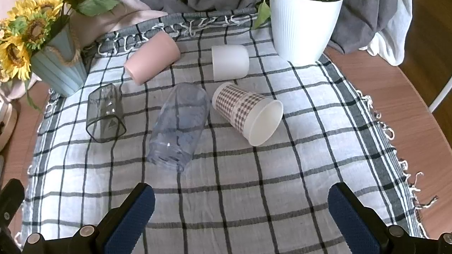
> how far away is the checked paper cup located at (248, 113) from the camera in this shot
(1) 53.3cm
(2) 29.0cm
(2) 29.0cm
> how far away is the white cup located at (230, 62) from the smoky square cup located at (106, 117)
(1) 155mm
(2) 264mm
(2) 264mm
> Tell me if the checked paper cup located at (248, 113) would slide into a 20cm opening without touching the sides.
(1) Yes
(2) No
(1) Yes
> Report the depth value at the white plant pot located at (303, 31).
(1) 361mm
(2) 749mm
(1) 361mm
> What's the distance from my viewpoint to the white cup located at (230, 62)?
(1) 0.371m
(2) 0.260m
(1) 0.371m
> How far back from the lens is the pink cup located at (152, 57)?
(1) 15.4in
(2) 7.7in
(1) 15.4in
